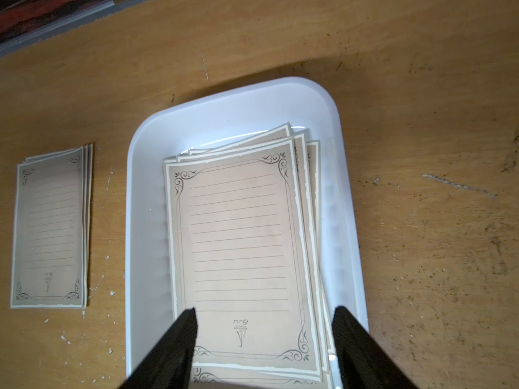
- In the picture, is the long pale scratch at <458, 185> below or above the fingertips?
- above
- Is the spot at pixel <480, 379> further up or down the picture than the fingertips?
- down
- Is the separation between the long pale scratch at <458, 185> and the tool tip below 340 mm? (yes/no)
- yes
